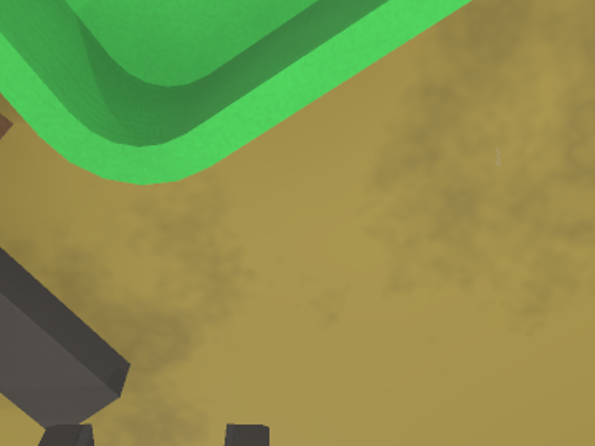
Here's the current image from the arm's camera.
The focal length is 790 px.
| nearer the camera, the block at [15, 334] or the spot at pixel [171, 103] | spot at pixel [171, 103] |
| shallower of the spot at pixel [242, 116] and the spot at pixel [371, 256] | spot at pixel [242, 116] |
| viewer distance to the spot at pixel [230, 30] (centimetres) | 14.2 |
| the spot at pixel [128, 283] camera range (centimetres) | 17.2 |
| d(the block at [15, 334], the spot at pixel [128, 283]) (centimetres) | 2.5 |
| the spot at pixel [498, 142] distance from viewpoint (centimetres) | 15.5 |
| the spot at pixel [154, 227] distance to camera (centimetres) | 16.5 |
